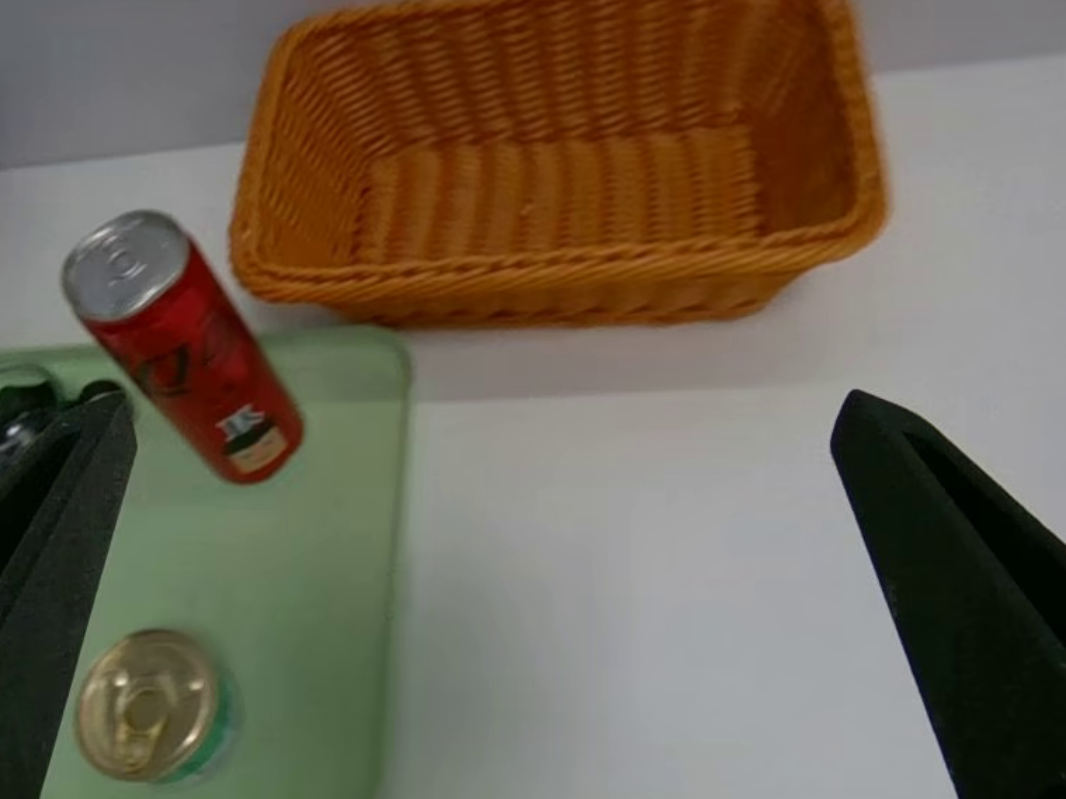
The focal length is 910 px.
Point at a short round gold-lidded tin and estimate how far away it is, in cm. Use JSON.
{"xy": [153, 705], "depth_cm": 38.7}
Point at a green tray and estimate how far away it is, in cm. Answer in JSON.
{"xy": [254, 565], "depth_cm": 44.7}
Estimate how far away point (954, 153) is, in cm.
47.5
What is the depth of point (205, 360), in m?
0.38
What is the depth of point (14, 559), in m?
0.09
